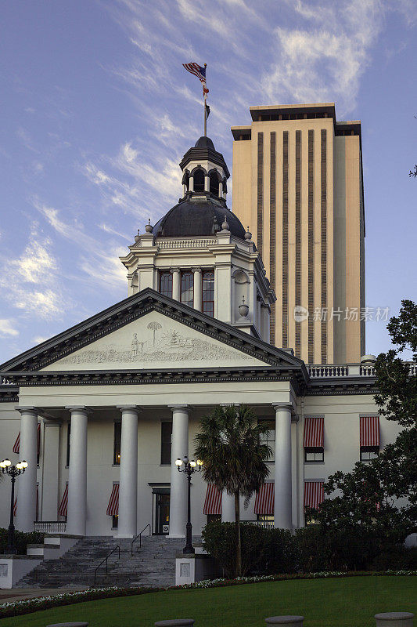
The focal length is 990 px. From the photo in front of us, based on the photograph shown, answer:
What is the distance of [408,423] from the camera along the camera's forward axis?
42500 mm

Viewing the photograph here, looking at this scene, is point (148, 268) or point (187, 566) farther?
point (148, 268)

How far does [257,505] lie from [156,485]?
246 inches

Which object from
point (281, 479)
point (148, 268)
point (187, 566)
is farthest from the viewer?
point (148, 268)

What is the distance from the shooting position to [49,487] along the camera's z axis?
58031mm

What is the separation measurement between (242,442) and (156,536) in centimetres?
1160

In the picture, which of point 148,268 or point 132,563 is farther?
point 148,268

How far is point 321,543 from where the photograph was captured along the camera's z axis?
46000mm

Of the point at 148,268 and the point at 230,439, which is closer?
the point at 230,439

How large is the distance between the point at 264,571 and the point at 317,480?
40.0 feet

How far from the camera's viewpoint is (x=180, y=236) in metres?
67.9

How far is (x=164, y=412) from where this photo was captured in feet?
192

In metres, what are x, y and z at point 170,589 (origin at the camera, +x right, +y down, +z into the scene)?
(-1.47, 10.56, 37.88)

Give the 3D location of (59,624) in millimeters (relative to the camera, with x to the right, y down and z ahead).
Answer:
(-3585, 7442, 23734)

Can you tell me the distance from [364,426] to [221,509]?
32.7 feet

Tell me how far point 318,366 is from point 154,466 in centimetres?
1148

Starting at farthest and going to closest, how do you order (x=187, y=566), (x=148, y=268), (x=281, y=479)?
(x=148, y=268) → (x=281, y=479) → (x=187, y=566)

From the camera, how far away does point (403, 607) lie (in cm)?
2755

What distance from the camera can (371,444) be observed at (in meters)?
56.6

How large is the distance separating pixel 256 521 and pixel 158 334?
11500mm

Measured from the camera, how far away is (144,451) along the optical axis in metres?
58.5

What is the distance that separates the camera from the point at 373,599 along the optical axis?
30.6m

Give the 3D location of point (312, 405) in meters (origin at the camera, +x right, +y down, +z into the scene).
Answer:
(6.15, 5.43, 58.44)
